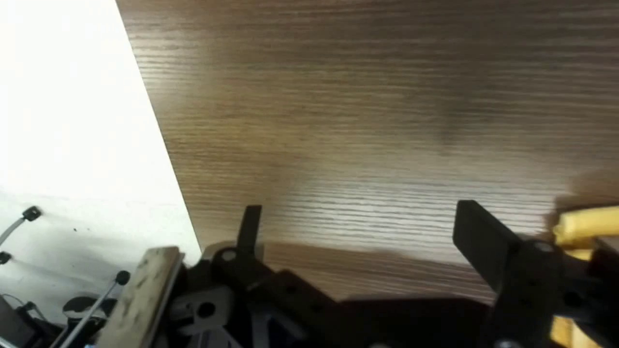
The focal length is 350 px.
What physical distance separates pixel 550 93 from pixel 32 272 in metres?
2.21

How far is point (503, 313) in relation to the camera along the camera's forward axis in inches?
3.16

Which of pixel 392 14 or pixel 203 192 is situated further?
pixel 203 192

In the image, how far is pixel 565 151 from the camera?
158mm

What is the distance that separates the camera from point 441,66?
149mm

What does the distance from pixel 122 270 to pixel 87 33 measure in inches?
41.39

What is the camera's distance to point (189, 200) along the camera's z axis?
0.23 meters

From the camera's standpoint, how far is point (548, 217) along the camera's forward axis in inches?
7.08

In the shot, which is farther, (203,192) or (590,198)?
(203,192)

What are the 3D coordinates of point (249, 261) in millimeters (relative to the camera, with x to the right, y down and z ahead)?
(-18, 27, 109)

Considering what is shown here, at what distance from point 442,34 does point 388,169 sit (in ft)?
0.23

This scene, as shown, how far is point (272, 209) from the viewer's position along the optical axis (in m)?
0.22

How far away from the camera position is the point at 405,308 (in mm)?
91

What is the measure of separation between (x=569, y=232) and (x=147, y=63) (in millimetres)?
229

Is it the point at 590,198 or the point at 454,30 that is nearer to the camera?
the point at 454,30

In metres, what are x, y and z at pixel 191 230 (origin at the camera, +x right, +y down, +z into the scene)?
(-0.429, 0.205, 1.294)

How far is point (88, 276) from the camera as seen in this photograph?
163.9cm

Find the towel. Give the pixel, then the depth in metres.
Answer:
(590, 223), 0.173 metres
